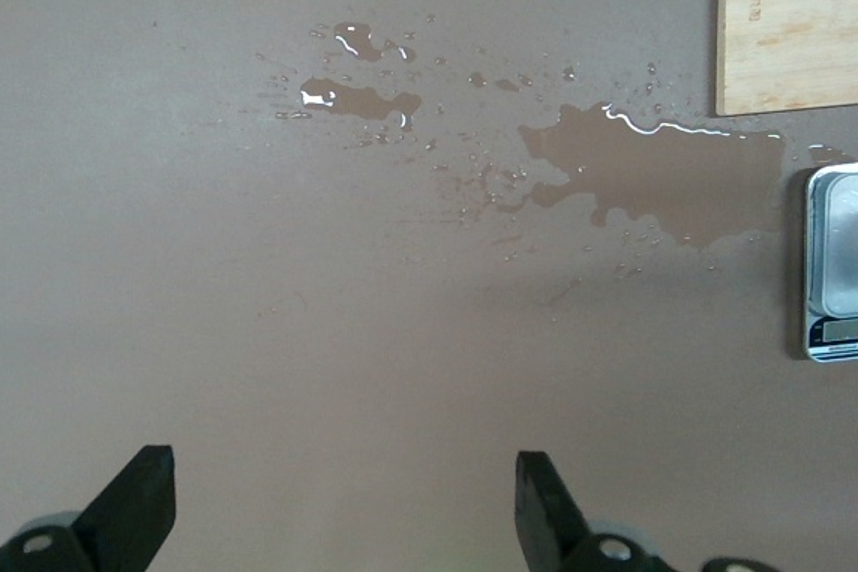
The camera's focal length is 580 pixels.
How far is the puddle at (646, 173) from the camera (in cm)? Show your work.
Physical size ≈ 25.6 cm
Edge pixels: (529, 153), (775, 197)
Size in the image = √((775 − 529)² + (197 − 153)²) = 250 px
Depth = focal length × physical size / size in the image = 580 × 25.6 / 250 = 59.4 cm
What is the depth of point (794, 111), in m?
0.570
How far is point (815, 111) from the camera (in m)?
0.569
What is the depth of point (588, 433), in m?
0.645
